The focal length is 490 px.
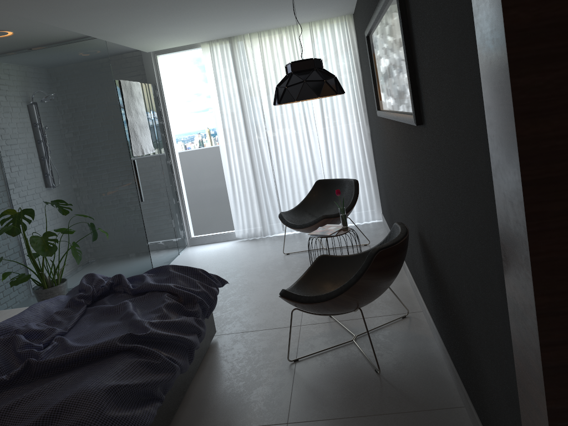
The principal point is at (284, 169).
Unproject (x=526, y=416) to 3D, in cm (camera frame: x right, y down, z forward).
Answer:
(34, 35, 69)

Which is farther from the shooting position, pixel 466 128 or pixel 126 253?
pixel 126 253

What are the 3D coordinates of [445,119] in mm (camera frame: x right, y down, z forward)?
(608, -188, 1848)

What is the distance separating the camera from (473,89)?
142 cm

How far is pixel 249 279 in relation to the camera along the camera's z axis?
4638 mm

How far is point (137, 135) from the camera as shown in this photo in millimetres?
5246

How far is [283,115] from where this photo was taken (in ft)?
19.5

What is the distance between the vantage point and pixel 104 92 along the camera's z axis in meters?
4.95

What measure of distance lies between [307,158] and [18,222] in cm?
316

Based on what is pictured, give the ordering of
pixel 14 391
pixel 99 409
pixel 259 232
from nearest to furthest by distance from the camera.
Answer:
pixel 99 409 < pixel 14 391 < pixel 259 232

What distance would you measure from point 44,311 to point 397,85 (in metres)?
2.50

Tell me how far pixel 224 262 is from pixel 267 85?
6.97ft

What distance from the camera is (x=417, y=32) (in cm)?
212

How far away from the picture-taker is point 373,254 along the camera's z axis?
105 inches

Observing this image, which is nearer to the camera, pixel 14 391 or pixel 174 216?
pixel 14 391

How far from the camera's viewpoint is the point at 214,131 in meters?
6.17

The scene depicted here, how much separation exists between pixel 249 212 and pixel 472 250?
15.0 ft

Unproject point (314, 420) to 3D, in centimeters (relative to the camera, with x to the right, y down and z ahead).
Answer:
(15, 123, 240)

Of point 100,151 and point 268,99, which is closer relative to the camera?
point 100,151

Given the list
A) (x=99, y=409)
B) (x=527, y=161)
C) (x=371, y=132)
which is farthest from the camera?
(x=371, y=132)

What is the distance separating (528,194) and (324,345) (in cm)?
279

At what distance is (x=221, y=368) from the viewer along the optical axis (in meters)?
3.06

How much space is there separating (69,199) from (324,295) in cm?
346
